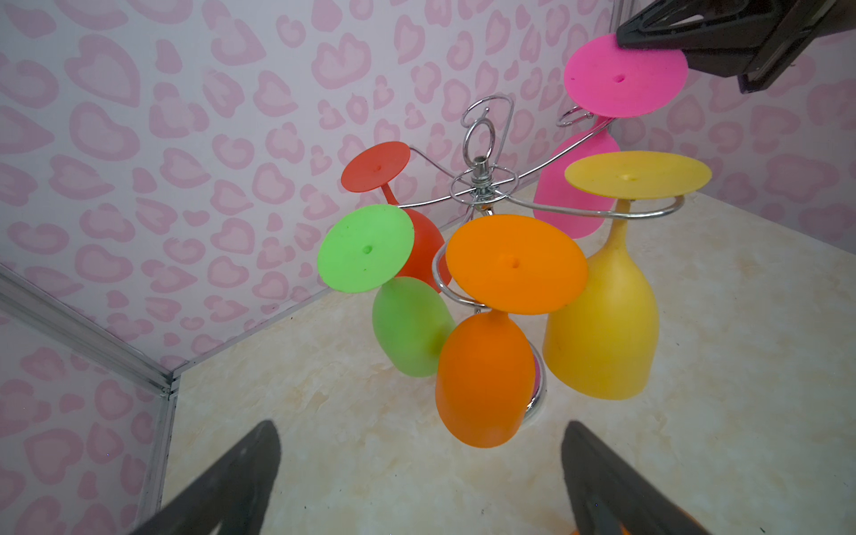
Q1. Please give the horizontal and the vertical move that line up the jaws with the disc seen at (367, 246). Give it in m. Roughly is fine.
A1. Left 0.03 meters, then up 0.00 meters.

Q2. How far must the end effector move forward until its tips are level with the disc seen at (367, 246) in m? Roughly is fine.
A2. 0.15 meters.

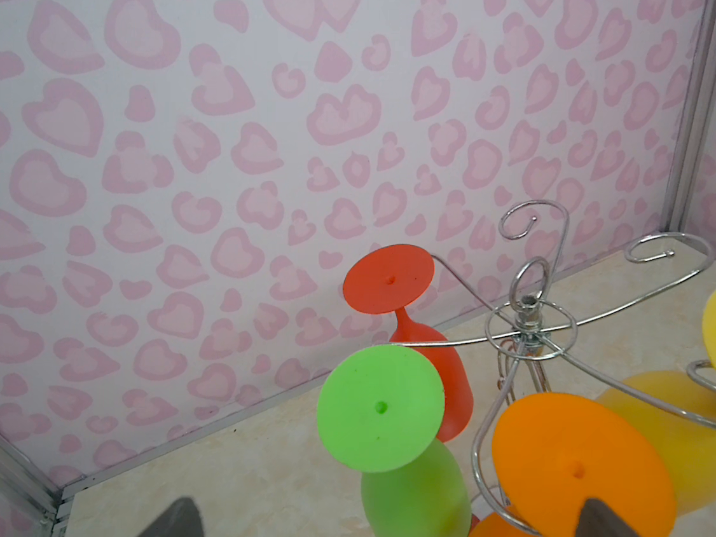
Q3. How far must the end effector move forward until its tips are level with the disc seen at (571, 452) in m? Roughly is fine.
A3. 0.08 meters.

